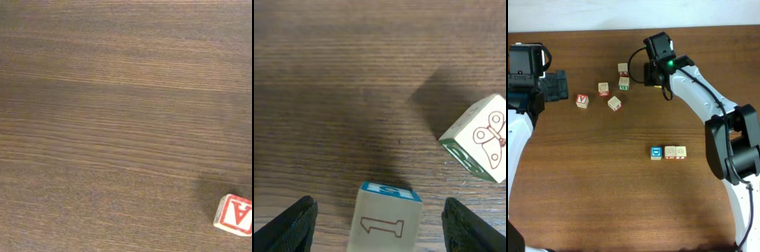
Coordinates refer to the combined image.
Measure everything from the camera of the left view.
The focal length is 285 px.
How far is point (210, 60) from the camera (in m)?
0.34
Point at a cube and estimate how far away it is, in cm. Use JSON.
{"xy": [237, 215], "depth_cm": 25.6}
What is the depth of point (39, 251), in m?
0.30
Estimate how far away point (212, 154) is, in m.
0.31
